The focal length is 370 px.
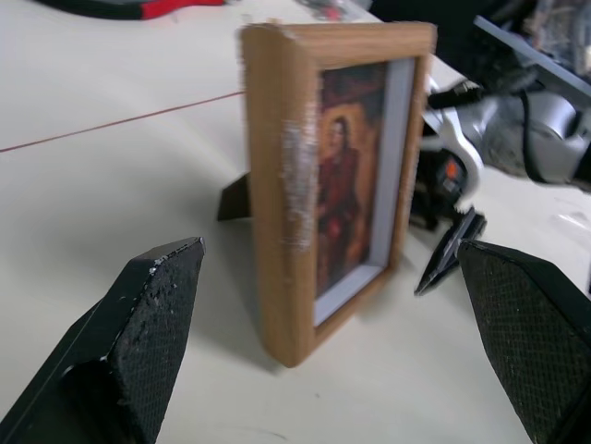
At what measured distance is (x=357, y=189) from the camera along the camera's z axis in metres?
0.220

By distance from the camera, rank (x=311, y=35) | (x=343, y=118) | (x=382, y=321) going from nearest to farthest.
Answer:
(x=311, y=35) → (x=343, y=118) → (x=382, y=321)

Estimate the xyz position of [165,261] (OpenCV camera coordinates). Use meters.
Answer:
(-0.027, 0.008, 0.076)

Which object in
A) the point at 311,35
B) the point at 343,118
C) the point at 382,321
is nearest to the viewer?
the point at 311,35

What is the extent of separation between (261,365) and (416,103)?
172mm

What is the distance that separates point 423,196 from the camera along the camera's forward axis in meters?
0.281

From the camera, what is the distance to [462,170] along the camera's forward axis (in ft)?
0.879

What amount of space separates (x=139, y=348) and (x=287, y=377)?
148mm

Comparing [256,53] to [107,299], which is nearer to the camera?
[107,299]

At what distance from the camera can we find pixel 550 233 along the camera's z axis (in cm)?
41.1

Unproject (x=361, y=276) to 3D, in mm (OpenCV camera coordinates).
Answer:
(43, 35, 242)

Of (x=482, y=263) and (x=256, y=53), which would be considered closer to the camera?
(x=482, y=263)

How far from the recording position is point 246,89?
0.146m

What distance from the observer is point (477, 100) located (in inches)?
9.45

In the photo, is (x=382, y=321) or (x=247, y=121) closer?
(x=247, y=121)

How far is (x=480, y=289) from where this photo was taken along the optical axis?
0.091 metres

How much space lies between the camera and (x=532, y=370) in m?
0.069

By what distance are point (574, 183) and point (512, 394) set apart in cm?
29.5

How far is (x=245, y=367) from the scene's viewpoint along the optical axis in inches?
7.56

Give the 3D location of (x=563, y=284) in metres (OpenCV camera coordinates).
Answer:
(0.051, 0.012, 0.069)

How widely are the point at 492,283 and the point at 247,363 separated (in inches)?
5.69

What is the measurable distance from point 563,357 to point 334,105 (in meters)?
0.144
